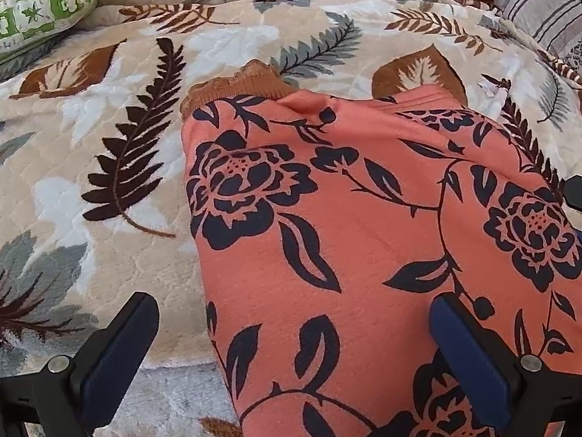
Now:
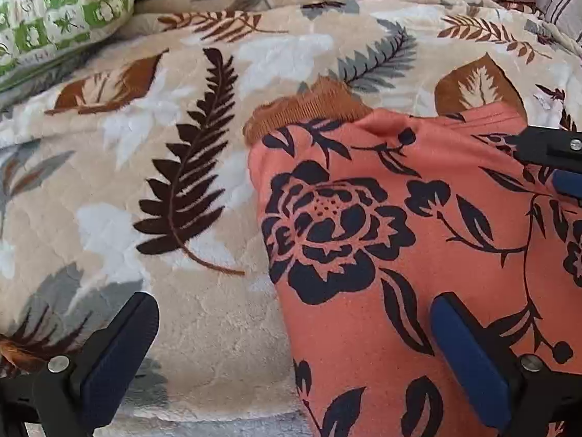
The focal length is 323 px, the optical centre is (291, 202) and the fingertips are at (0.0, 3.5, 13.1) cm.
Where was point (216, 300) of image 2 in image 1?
[149, 259]
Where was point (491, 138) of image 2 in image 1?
[415, 112]
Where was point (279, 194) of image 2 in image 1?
[201, 158]
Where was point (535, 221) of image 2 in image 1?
[448, 185]
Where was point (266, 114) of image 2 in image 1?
[200, 92]
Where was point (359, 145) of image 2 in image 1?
[279, 119]
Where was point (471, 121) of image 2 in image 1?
[402, 102]
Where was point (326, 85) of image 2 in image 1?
[254, 67]
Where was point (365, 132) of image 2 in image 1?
[286, 109]
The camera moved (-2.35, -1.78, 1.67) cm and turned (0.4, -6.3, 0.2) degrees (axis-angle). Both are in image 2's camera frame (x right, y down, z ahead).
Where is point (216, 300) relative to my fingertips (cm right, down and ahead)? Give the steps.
Same point in image 1: (149, 259)
Lens distortion: large, but it mostly cancels out here
Without the rotation = (149, 259) rotated by (-0.4, 6.3, -0.2) degrees = (190, 259)
Disparity in y = 259 - 300 = -41 px
Pixels from centre = 259 - 202 = 57 px
Depth = (focal length * move down - pixels from centre * move ahead) / disparity = (323 * (-1.78) - 57 * 1.67) / (-41) = (-574.94 - 95.19) / (-41) = -670.13 / (-41) = 16.3 cm
Right of the camera ≈ -4.0 cm
Down from the camera ≈ 5.2 cm
From the fingertips = (right, down, depth) - fingertips = (-4.0, 5.2, 16.3) - (0.0, 3.5, 13.1) = (-4.0, 1.7, 3.2) cm
Would closing now pinch that exact spot? no
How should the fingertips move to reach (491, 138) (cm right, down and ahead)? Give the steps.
Same point in image 1: (415, 112)
Lens distortion: too large to triangulate
Estimated depth ≈ 18.3 cm
Right of the camera ≈ 13.3 cm
Down from the camera ≈ -4.3 cm
From the fingertips = (right, down, depth) - fingertips = (13.3, -4.3, 18.3) - (0.0, 3.5, 13.1) = (13.3, -7.8, 5.2) cm
Would closing now pinch that exact spot? no
